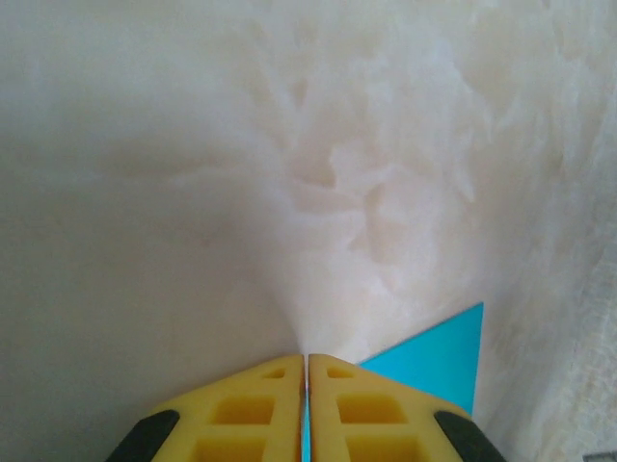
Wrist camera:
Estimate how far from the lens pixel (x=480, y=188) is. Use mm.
138

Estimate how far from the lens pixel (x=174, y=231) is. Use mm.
70

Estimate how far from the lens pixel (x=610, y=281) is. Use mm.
284

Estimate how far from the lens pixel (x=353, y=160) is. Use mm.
95

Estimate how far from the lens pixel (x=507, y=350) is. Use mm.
179

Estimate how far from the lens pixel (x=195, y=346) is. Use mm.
76

